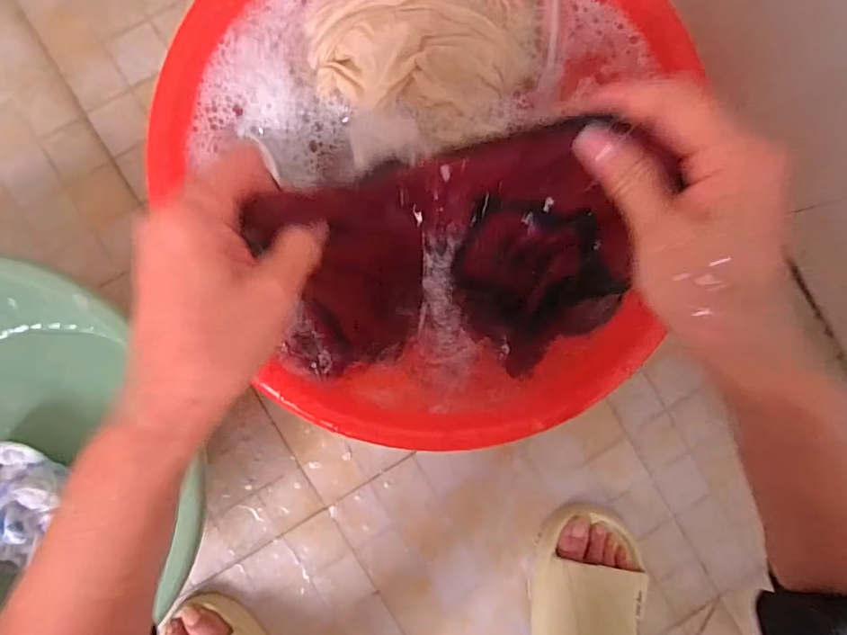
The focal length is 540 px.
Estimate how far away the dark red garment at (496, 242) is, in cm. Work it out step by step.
Endpoints: (252, 251), (670, 150)
Physical span: about 26.3 cm
Apparent span = sqrt((670 - 252)^2 + (251 - 150)^2) = 430 px
Distance from the camera = focal length * physical span / apparent span = 540 * 26.3 / 430 = 33.0 cm
